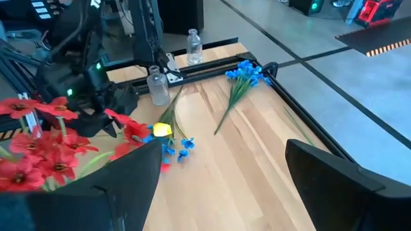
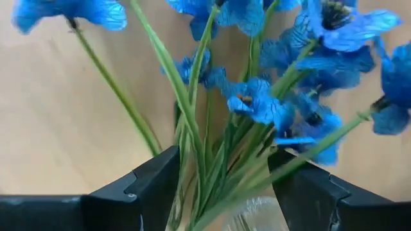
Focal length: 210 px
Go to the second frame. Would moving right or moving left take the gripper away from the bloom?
right
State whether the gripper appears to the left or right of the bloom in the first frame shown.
right
